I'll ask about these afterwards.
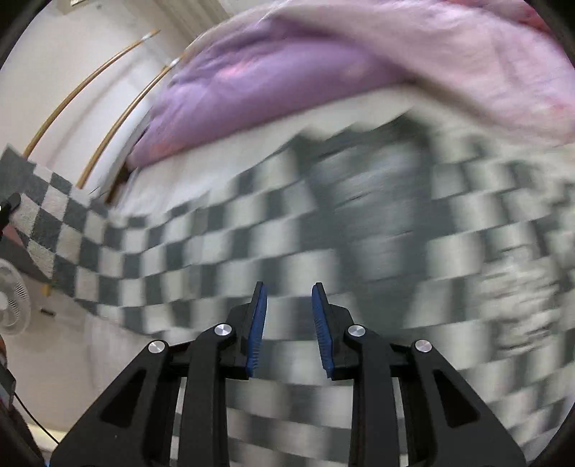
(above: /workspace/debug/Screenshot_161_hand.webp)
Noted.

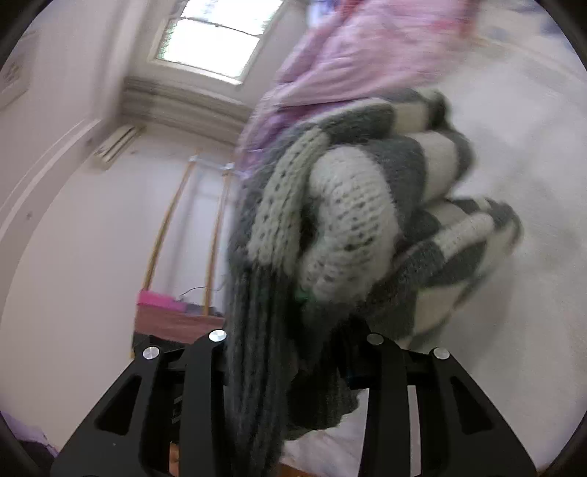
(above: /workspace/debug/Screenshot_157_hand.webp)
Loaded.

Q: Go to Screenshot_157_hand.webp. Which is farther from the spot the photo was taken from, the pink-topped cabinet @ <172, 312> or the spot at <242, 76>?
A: the spot at <242, 76>
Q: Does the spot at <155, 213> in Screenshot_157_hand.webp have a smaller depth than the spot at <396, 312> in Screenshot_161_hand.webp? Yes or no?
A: no
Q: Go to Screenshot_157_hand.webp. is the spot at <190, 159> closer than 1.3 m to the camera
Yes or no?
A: no
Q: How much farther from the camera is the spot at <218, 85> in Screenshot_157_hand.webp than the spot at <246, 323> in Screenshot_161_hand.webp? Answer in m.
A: 2.301 m
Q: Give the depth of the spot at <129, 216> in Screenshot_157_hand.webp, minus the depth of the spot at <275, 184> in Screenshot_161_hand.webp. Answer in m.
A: 1.481 m
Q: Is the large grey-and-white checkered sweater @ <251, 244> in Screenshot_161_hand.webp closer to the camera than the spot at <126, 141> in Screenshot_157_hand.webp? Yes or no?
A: yes
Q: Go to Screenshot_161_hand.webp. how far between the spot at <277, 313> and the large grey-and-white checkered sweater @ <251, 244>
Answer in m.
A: around 0.102 m
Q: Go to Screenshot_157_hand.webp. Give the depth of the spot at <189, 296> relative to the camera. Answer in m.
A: around 1.737 m
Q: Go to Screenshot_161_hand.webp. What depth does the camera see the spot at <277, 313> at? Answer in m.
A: around 0.240 m
